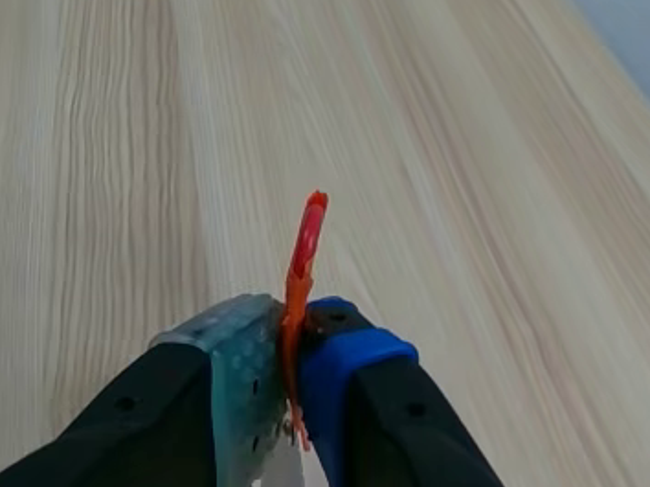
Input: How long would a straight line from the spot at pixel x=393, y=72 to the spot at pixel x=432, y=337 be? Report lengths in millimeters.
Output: Around 253 mm
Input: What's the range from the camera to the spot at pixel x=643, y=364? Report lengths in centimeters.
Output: Around 40.0 cm
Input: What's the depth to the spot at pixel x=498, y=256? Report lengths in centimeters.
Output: Around 44.1 cm
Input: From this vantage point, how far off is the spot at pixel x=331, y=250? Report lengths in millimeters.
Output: Around 420 mm
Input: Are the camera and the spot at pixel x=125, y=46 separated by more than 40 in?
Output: No
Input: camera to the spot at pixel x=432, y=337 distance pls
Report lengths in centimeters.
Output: Around 38.8 cm
